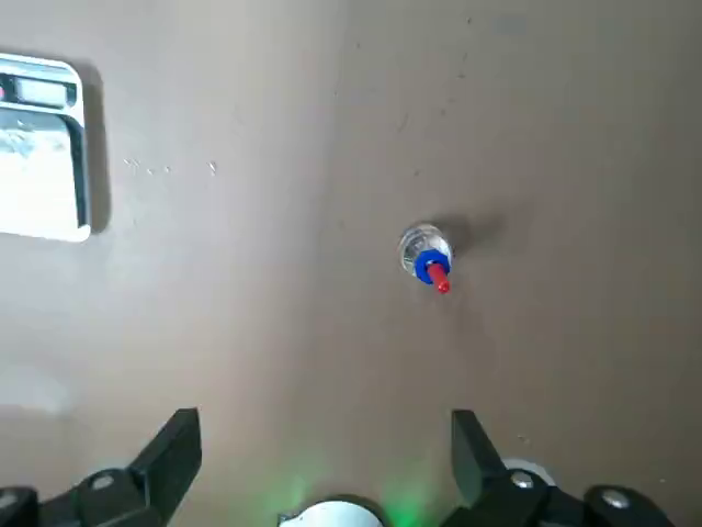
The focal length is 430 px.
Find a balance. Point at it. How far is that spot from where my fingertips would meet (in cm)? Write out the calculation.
Where the fingertips would meet: pixel (329, 414), depth ≈ 15.6 cm
Balance: pixel (43, 158), depth ≈ 48.7 cm
Ahead = object depth - fingertip depth = 48.7 - 15.6 = 33.1 cm
Right of the fingertips ≈ -34.9 cm
Down from the fingertips ≈ -17.8 cm
Total distance = √(ahead² + right² + down²) = √(33.1² + (-34.9)² + (-17.8)²) = 51.3 cm
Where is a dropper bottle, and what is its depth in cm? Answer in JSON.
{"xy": [425, 258], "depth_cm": 43.1}
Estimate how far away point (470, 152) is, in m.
0.498
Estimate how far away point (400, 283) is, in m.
0.552
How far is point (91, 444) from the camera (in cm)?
65.1
